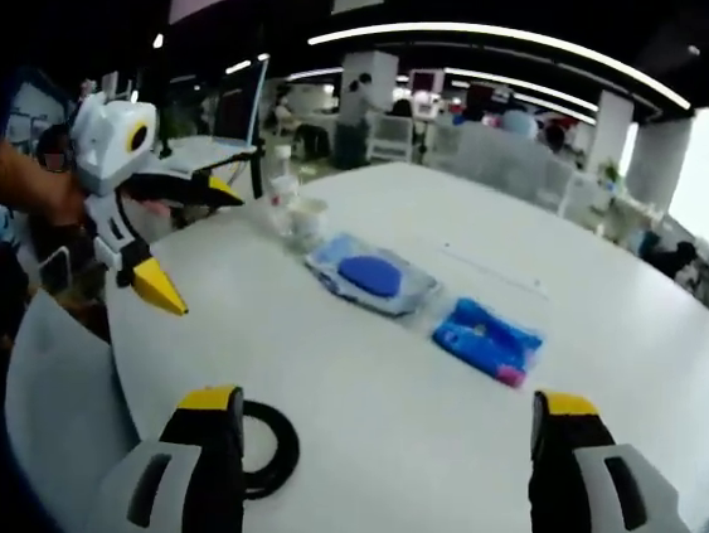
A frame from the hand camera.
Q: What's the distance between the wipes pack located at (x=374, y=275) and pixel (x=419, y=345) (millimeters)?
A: 139
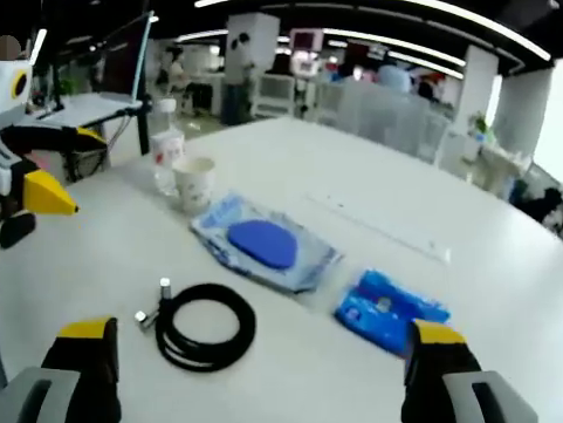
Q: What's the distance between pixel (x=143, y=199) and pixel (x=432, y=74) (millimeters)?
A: 6014
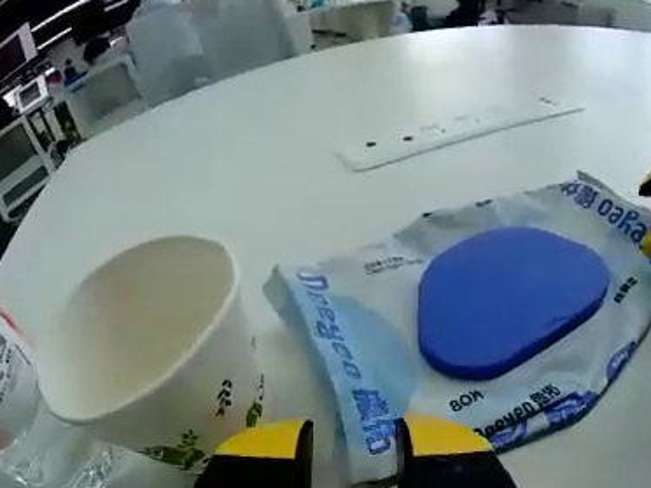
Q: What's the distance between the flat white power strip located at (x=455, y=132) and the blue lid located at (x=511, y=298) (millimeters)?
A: 215
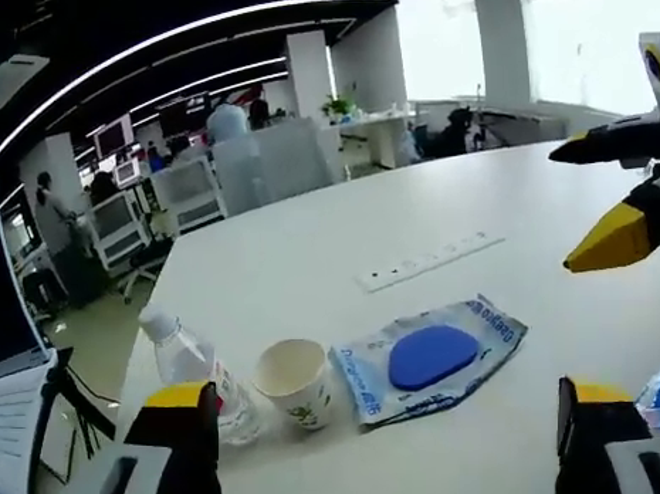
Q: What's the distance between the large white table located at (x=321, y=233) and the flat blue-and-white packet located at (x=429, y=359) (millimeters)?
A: 438
